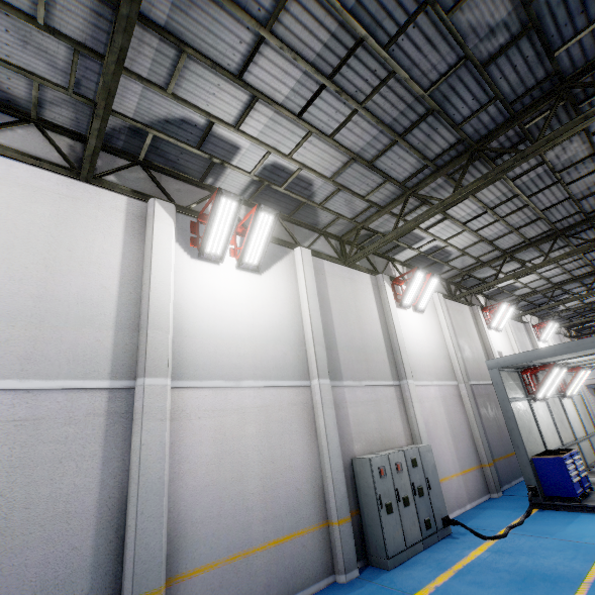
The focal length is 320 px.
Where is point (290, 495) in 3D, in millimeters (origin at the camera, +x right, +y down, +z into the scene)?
(-149, 4155, 6674)

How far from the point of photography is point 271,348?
7.80m

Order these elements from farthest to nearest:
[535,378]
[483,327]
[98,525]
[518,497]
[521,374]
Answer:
[483,327]
[535,378]
[521,374]
[518,497]
[98,525]

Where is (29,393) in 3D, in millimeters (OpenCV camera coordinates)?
(-3944, 1418, 4734)

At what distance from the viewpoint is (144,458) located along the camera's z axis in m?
5.12

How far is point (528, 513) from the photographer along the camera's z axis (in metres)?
8.98

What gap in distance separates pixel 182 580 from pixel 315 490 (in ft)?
10.0

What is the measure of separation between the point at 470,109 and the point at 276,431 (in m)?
8.37

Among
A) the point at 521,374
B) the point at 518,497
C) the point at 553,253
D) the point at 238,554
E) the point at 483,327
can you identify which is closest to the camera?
the point at 238,554

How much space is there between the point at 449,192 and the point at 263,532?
33.1 feet

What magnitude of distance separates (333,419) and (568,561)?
5213 mm

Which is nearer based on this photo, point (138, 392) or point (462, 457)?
point (138, 392)

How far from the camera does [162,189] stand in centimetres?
758

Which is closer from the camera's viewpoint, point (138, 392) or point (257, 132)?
point (138, 392)

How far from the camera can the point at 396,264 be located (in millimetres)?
13547

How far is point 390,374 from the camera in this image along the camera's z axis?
1039cm

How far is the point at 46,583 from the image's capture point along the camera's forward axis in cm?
412

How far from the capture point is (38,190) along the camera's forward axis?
5876 millimetres

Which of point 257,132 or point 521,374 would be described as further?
point 521,374

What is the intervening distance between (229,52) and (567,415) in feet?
58.8

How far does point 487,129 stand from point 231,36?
6.18 metres

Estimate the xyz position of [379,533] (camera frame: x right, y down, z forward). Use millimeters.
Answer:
(1821, 5268, 7066)

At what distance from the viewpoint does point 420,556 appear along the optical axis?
7.29m
